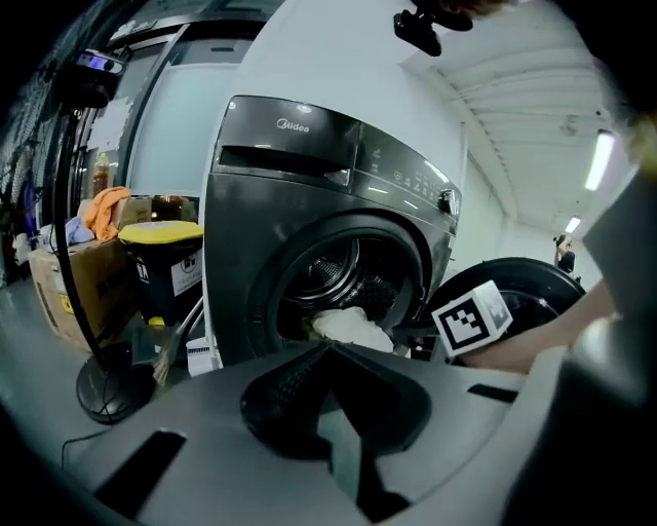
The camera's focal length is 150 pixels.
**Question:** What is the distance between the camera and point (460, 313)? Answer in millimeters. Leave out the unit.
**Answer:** 148

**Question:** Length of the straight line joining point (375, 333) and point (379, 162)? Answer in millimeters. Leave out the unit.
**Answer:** 438

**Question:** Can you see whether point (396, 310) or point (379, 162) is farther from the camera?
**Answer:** point (396, 310)

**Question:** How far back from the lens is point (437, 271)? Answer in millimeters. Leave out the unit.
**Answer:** 386

